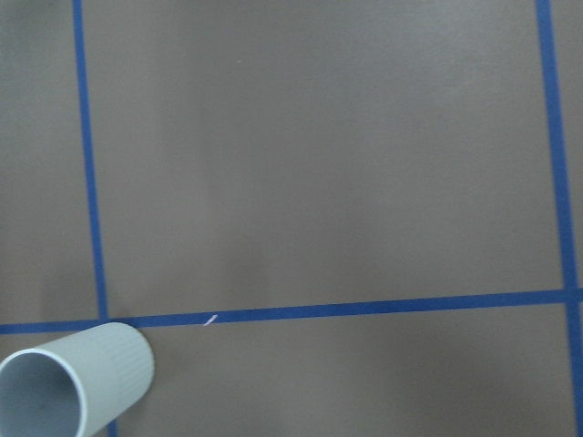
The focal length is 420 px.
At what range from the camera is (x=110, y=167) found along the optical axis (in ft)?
1.289

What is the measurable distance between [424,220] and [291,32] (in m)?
0.192

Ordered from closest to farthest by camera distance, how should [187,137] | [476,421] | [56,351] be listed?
[56,351], [476,421], [187,137]

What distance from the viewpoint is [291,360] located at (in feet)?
1.165

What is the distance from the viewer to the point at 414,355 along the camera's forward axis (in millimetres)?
334

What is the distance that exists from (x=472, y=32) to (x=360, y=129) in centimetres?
11.2

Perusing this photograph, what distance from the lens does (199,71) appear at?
1.227 feet

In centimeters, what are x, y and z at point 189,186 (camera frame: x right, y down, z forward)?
(-9.2, -2.8, 37.6)

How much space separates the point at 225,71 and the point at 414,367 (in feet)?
0.964

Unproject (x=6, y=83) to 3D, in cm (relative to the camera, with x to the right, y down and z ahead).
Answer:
(-28.5, -13.4, 41.9)

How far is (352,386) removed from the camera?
1.129 ft

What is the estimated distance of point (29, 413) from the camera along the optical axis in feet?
1.092

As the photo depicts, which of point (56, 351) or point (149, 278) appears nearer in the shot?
point (56, 351)

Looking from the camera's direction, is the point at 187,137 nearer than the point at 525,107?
No

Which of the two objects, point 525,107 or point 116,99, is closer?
point 525,107

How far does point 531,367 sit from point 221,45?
36.1cm

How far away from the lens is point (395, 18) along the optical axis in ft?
1.107

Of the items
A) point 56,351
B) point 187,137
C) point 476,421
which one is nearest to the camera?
point 56,351

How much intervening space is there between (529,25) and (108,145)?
1.205ft

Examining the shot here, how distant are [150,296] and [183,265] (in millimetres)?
43

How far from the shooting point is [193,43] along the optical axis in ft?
1.231

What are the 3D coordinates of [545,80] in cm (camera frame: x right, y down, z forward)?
(18.9, -10.2, 31.4)

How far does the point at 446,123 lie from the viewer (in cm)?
32.9
